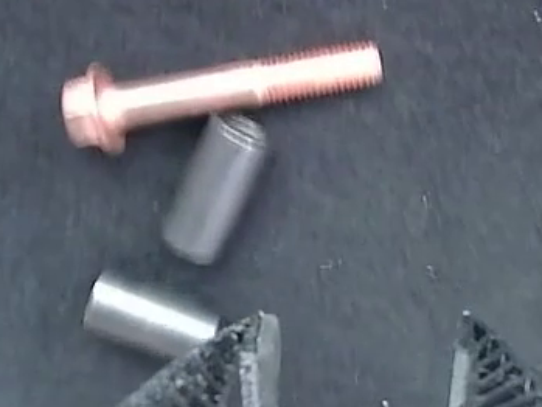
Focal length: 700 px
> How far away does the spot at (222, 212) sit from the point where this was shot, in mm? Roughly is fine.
about 186 mm
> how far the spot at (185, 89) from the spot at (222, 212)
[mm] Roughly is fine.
about 33 mm
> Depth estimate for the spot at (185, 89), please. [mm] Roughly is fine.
about 179 mm
